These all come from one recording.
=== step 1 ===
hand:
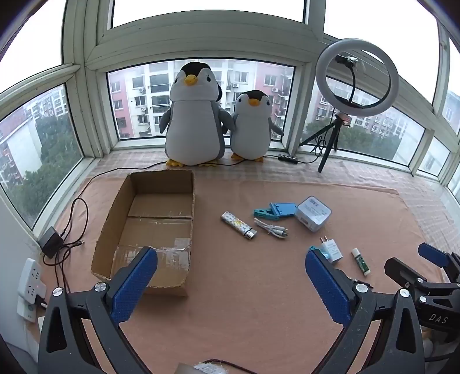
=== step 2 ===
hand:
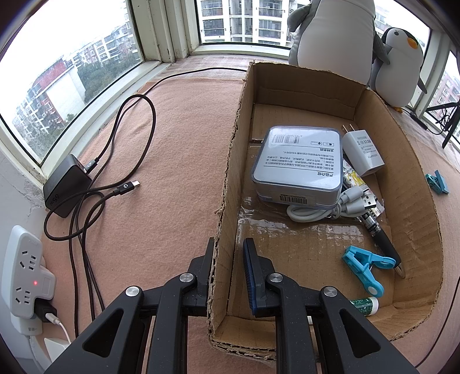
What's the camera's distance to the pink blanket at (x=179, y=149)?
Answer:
19.8 centimeters.
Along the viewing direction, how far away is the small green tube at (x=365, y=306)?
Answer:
Approximately 8.4 centimeters.
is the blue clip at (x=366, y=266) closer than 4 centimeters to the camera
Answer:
No.
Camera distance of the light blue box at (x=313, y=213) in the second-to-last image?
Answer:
Around 35.4 centimeters.
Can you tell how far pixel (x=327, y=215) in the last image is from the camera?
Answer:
About 12.9 centimeters from the camera.
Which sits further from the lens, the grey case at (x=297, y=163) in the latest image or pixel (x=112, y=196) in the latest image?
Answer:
Looks like pixel (x=112, y=196) in the latest image.
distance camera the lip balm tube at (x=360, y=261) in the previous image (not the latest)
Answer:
The camera is 28.7 centimeters from the lip balm tube at (x=360, y=261) in the previous image (not the latest).
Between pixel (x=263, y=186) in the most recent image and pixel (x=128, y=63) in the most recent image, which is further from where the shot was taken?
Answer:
Looks like pixel (x=128, y=63) in the most recent image.
